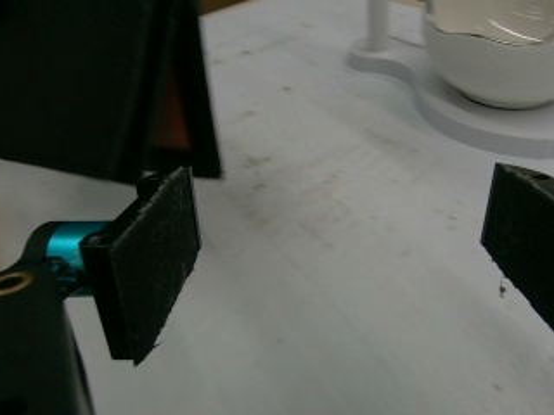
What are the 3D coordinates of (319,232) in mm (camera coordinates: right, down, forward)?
(25, 15, 219)

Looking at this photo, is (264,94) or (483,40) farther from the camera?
(264,94)

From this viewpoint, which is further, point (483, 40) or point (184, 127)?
point (483, 40)

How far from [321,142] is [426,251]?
0.126 meters

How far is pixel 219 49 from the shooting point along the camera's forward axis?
47.7cm

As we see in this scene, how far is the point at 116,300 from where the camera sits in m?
0.074

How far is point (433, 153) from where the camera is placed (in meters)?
0.254

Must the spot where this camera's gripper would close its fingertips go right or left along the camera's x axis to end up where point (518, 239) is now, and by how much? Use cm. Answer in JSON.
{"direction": "right", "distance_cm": 4.3}

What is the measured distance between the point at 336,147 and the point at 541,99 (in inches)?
5.52

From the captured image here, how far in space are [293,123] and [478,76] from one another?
0.471 feet

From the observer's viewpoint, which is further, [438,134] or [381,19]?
[381,19]

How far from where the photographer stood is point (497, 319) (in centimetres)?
15.9

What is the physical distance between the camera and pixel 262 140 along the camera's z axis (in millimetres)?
304

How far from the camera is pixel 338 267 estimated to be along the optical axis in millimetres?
198

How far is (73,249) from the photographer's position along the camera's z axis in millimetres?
82

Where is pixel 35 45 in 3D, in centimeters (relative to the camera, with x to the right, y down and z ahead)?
(-10.1, -6.8, 16.7)

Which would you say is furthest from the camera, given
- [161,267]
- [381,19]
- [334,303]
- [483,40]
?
[381,19]

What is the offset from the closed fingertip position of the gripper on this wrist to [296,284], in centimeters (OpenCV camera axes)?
(-0.8, 3.2, 8.4)

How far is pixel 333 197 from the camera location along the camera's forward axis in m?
0.238

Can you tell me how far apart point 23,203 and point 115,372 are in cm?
18.9

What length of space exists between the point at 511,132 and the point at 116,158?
0.770ft

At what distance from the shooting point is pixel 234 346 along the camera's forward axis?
0.177 meters

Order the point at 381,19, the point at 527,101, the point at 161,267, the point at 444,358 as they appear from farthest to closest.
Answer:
the point at 381,19, the point at 527,101, the point at 444,358, the point at 161,267

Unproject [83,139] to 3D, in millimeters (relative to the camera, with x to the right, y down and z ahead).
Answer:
(-71, -25, 145)

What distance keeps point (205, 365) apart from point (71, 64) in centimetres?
13.8

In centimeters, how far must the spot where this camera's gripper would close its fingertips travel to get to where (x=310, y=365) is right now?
8.0

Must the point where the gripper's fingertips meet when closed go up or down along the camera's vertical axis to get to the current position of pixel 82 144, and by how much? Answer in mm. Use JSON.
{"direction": "up", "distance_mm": 32}
